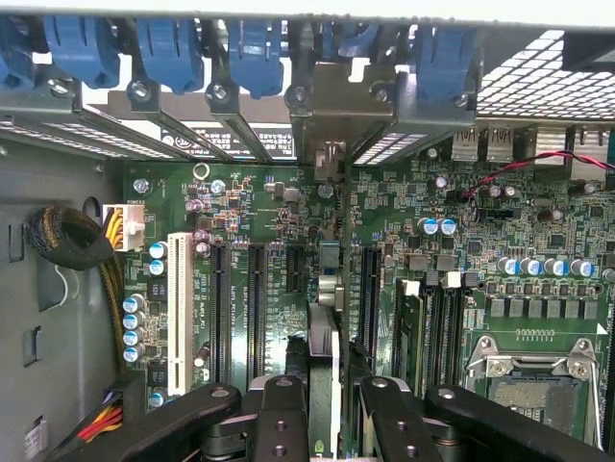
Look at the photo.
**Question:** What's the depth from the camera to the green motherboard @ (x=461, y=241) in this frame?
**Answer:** around 20.7 cm

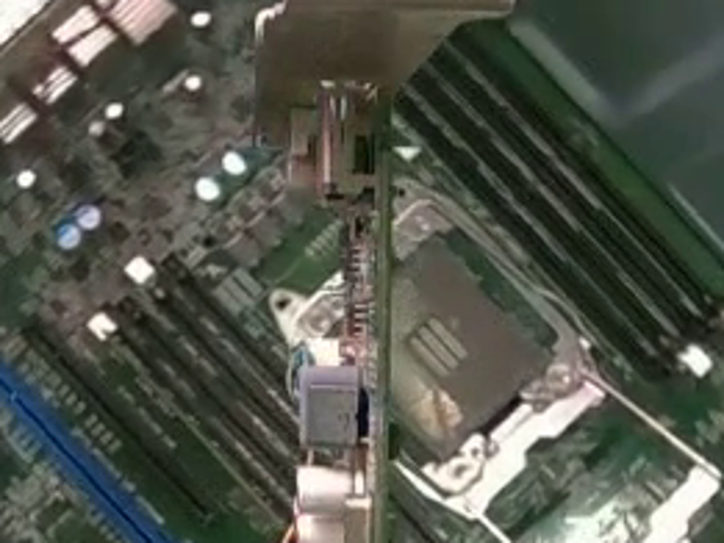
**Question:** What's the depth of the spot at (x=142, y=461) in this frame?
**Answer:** around 35.5 cm

